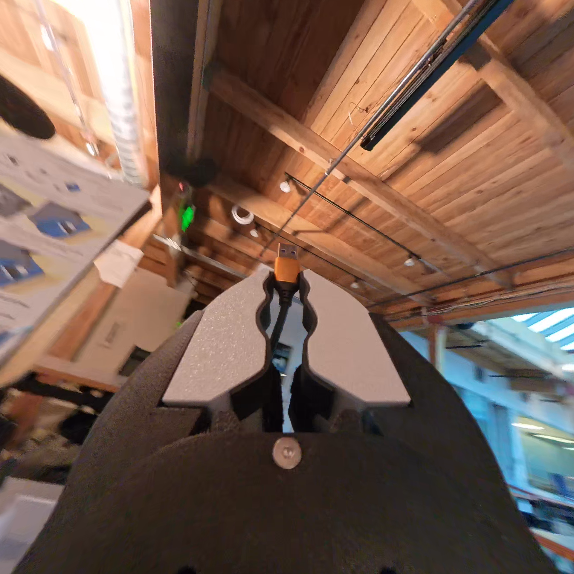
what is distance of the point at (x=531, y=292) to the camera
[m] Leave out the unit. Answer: 3.24
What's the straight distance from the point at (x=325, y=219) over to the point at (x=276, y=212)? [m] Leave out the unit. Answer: 0.75
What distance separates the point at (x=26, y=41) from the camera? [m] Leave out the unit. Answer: 2.46
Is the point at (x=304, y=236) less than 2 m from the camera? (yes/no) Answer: no
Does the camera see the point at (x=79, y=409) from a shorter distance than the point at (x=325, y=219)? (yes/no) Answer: yes
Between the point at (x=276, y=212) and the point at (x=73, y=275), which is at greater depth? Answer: point at (x=276, y=212)
